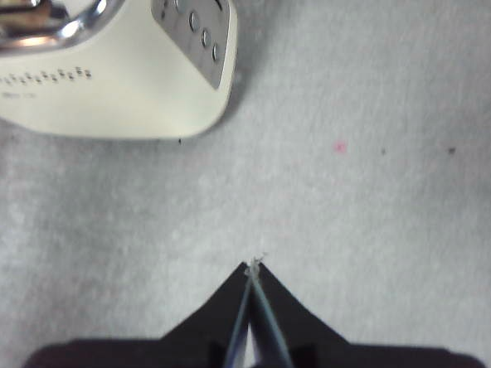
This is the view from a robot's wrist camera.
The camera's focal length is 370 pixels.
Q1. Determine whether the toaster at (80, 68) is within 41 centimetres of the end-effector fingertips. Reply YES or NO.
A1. YES

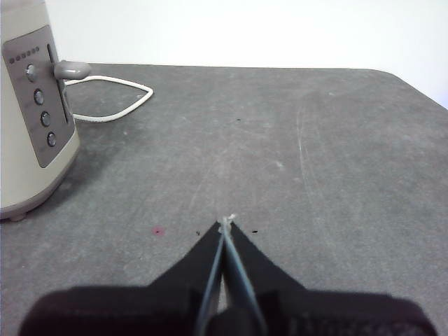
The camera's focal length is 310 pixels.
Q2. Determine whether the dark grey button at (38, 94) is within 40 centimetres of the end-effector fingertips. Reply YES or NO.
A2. YES

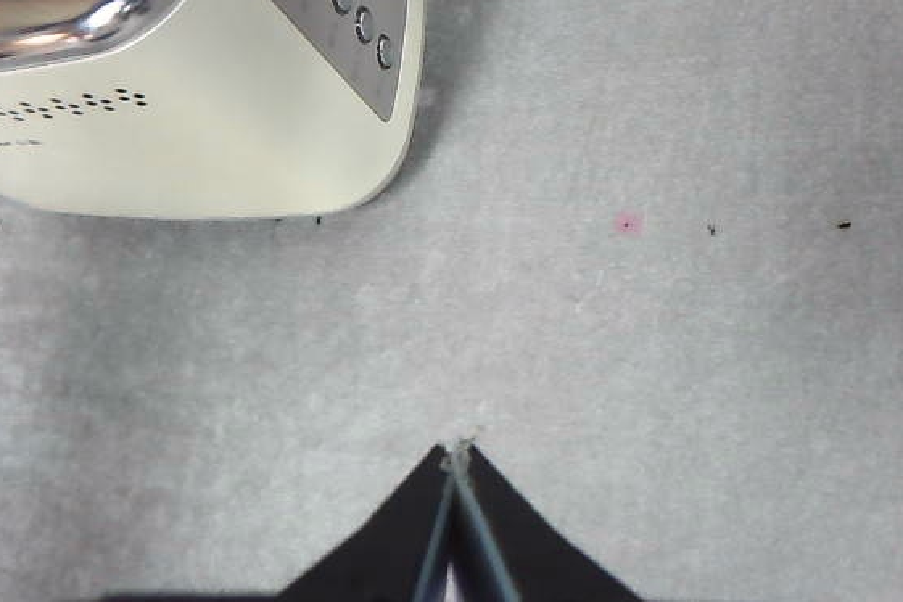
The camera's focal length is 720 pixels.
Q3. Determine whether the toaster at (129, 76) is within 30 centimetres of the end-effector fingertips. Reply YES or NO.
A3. YES

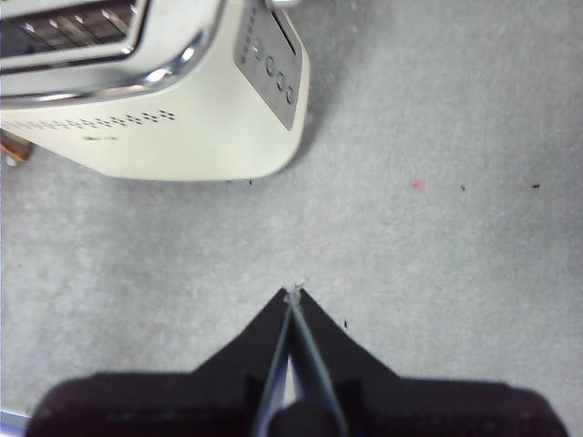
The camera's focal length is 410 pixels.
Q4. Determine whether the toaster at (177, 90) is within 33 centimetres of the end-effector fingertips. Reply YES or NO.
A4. YES

